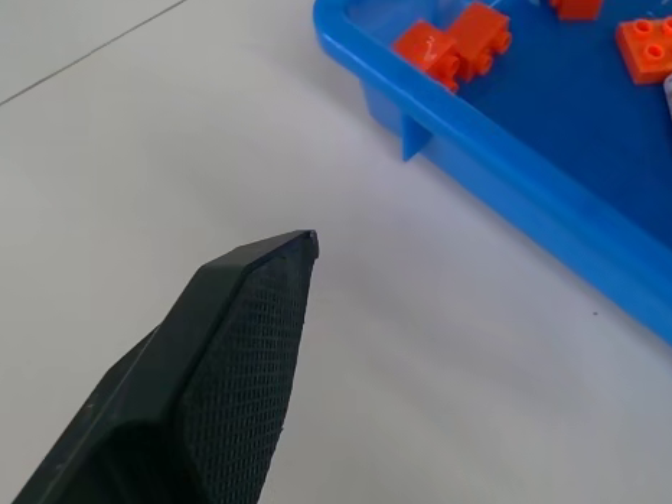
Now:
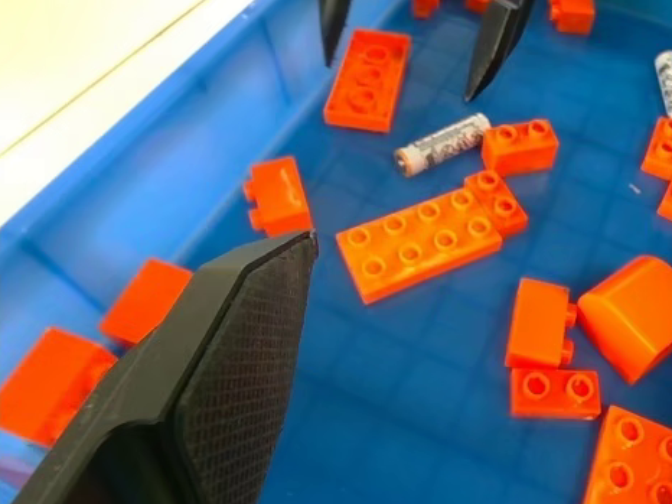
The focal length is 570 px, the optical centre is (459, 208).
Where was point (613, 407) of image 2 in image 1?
out of view
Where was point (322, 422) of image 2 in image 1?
[597, 155]
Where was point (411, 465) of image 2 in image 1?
[666, 203]
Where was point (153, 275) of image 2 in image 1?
[481, 11]
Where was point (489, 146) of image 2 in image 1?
out of view
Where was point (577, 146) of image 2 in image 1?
out of view
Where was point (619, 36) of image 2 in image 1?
out of view
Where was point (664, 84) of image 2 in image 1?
out of view
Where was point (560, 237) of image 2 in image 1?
out of view
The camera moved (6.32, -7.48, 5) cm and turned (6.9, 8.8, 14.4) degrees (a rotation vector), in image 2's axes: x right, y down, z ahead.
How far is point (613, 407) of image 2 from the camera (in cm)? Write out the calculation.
In image 1: out of view, so can't triangulate
Depth by eye ≈ 18.8 cm
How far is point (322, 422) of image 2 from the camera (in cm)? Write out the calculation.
In image 1: (597, 155)
Lens distortion: small
Without the rotation = (597, 155) rotated by (-6.9, -8.8, -14.4) degrees = (499, 203)
Parallax in y = 203 − 422 = -219 px
Pixels from centre = 203 − 208 = -5 px
Depth = (focal length × move down − pixels from centre × move ahead) ÷ parallax = (570 × (-7.48) − (-5) × 5) ÷ (-219) = (-4263.6 − (-25)) ÷ (-219) = -4238.6 ÷ (-219) = 19.4 cm
